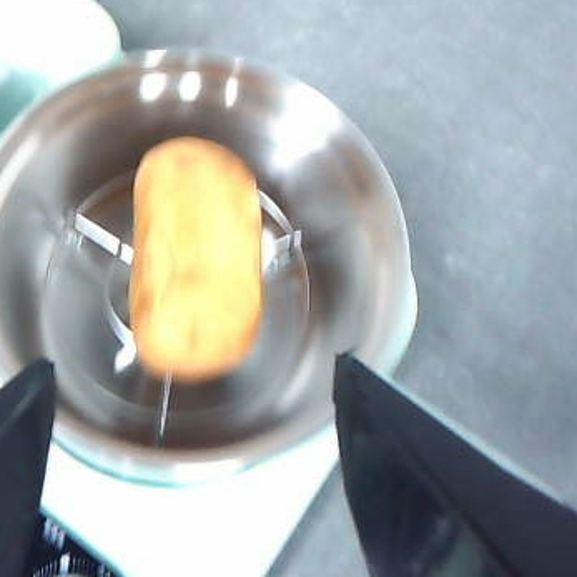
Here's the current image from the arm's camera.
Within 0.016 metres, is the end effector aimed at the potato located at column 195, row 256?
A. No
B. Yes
A
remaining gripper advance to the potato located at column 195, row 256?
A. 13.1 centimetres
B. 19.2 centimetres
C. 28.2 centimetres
A
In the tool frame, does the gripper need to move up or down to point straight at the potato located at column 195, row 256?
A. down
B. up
A
